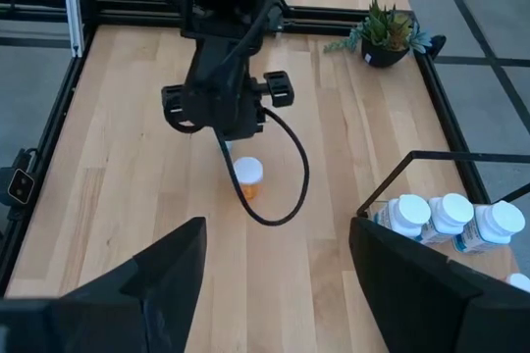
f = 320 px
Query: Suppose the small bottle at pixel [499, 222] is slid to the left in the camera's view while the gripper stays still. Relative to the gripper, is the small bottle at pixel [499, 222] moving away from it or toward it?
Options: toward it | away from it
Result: toward it
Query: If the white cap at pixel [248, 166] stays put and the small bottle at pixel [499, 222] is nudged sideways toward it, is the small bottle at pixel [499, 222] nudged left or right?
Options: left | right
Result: left
